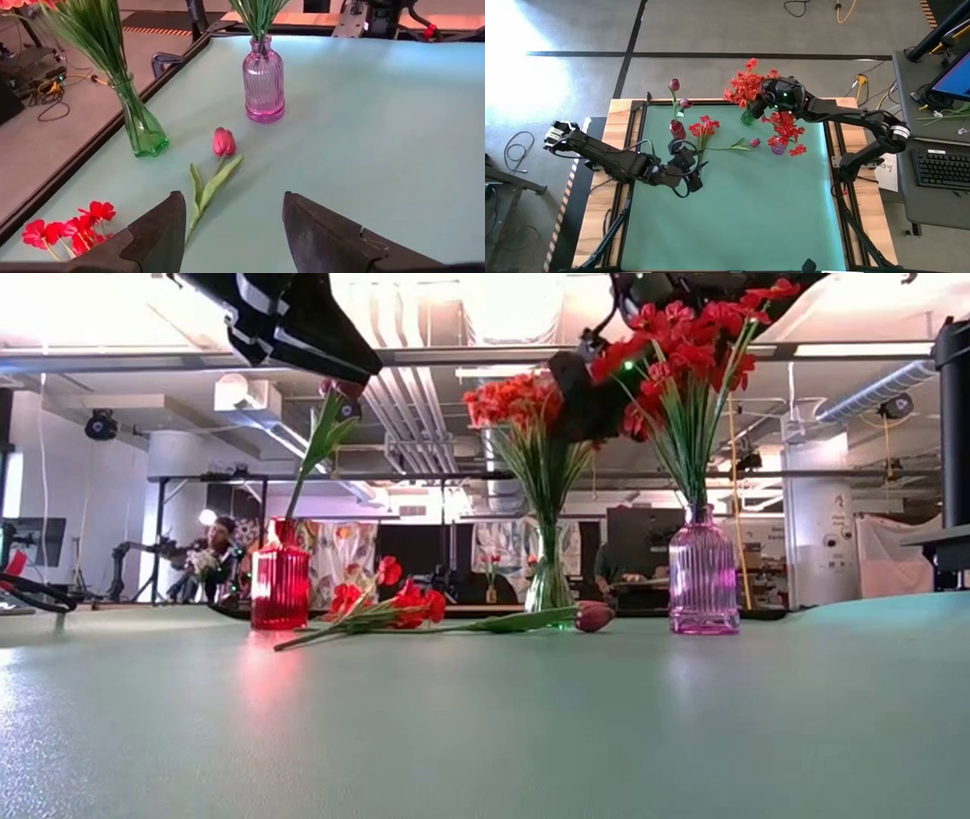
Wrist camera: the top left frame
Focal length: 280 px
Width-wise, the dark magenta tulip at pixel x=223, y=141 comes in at 3.3 cm.
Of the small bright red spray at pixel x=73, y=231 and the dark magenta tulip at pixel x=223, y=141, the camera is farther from the dark magenta tulip.
